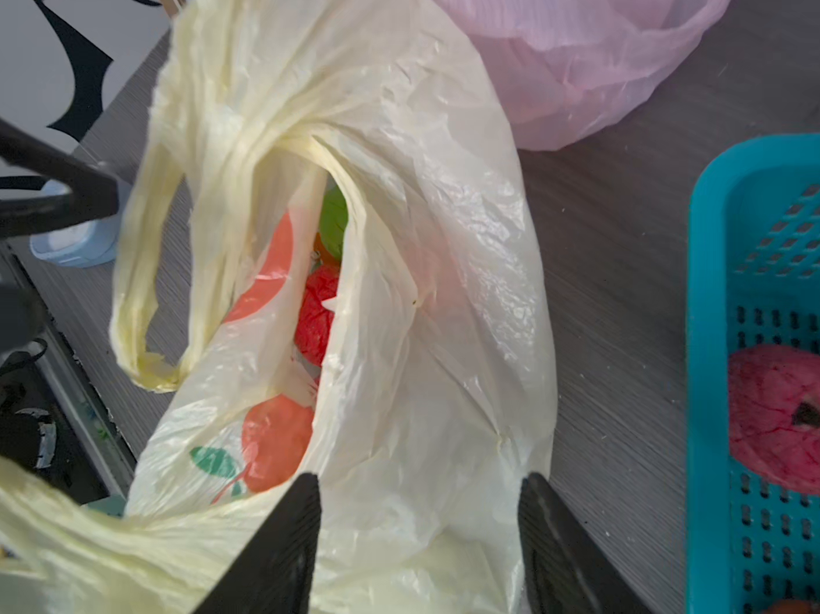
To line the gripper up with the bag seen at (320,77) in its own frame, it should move 4.3 centimeters to the left and 8.2 centimeters up.
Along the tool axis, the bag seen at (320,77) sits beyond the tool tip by 9.7 centimeters.
